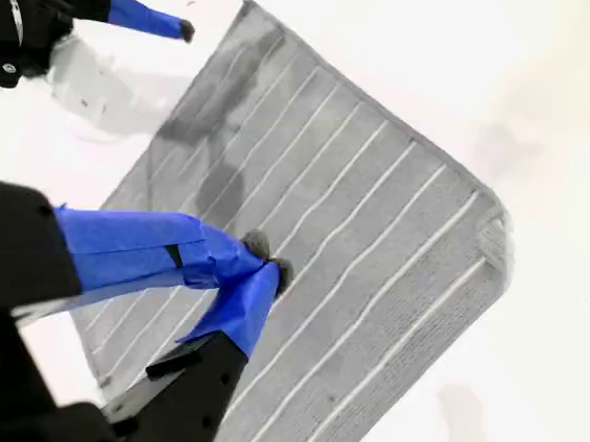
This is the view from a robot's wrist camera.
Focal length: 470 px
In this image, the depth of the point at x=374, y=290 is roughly twenty-seven centimetres.
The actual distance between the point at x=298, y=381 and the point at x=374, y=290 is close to seven centimetres.
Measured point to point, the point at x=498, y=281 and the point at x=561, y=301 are three centimetres apart.
